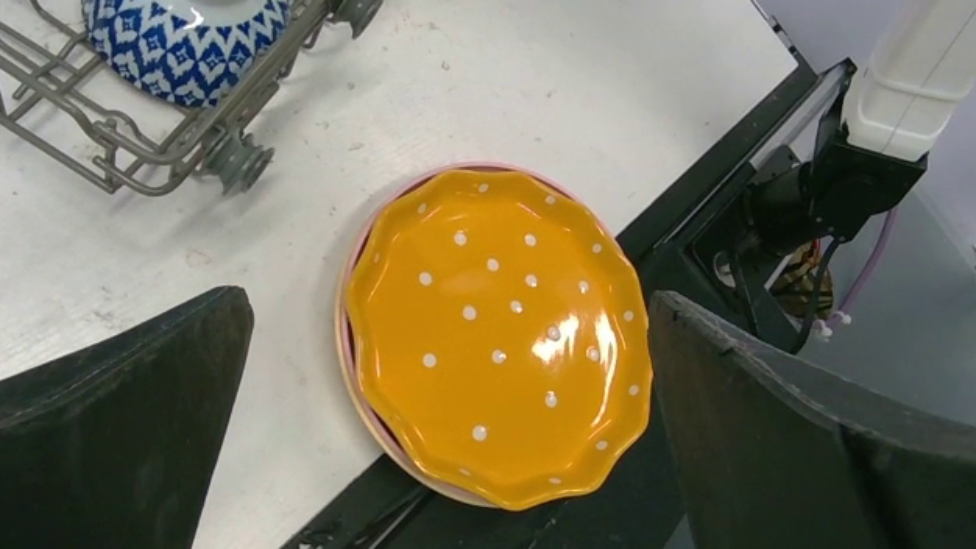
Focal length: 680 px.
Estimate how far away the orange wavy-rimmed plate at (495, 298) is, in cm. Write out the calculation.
Physical size ~ 19.3 cm
Opposite edges: (472, 170), (528, 505)
Size in pixels = sqrt((528 - 472)**2 + (505 - 170)**2) = 340 px
Depth = focal length * physical size / size in pixels = 680 * 19.3 / 340 = 38.6 cm
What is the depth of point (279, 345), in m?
0.366
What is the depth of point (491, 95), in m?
0.501
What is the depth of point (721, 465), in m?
0.105
